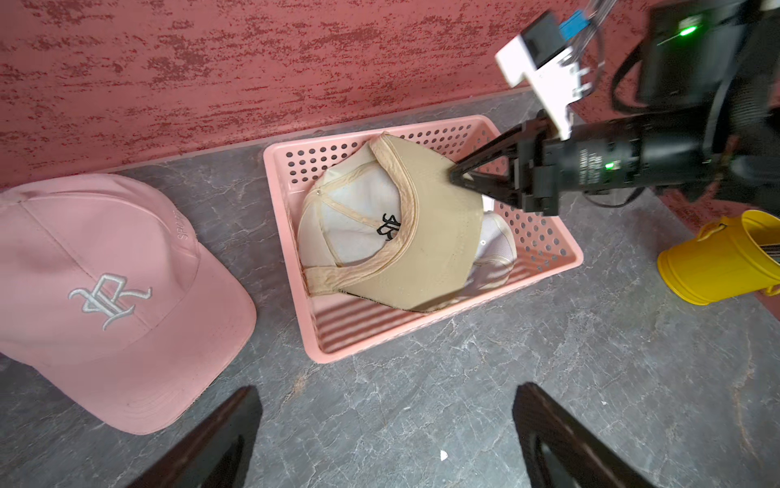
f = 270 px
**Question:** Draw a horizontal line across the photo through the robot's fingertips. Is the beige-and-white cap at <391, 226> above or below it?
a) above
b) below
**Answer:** a

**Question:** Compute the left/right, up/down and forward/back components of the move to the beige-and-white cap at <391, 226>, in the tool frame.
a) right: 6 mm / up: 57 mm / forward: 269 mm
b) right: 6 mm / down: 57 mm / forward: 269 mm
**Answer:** b

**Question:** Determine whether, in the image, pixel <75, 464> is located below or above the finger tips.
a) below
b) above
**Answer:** a

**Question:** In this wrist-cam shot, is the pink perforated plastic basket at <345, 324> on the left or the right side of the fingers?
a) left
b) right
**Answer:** a

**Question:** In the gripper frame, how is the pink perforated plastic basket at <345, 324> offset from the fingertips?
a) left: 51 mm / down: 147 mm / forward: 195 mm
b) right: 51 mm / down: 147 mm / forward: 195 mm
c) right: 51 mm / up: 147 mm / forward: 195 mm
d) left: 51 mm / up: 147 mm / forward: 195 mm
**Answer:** a

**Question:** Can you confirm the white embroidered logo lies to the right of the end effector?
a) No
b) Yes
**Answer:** a

